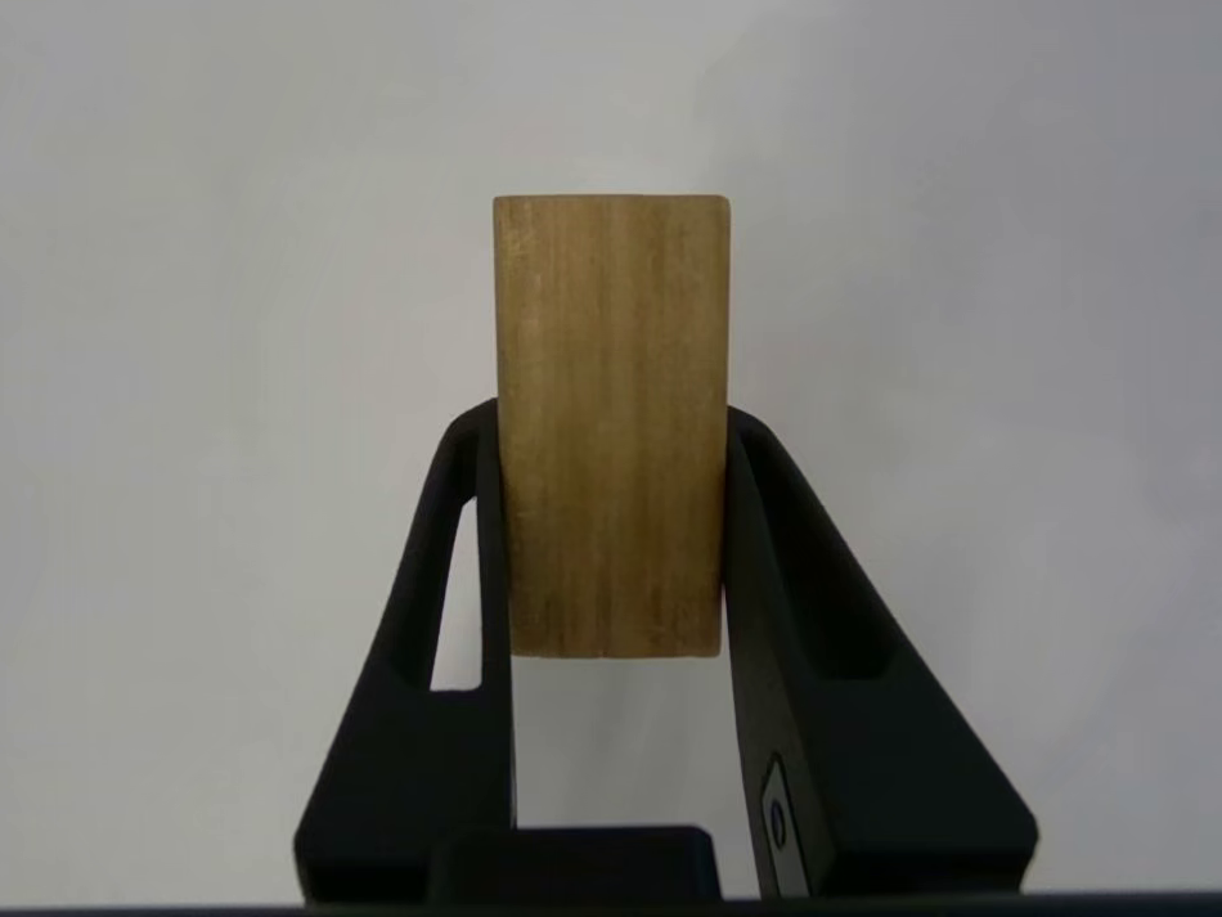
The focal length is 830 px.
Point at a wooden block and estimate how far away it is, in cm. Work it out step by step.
Position in the image: (611, 263)
Edges: (611, 196), (611, 656)
Size in the image = 656 - 196 = 460 px
Actual size: about 5.8 cm
Depth = focal length * actual size / size in the image = 830 * 5.8 / 460 = 10.5 cm
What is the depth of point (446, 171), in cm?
20.1
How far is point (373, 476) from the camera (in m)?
0.206
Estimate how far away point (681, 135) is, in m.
0.197
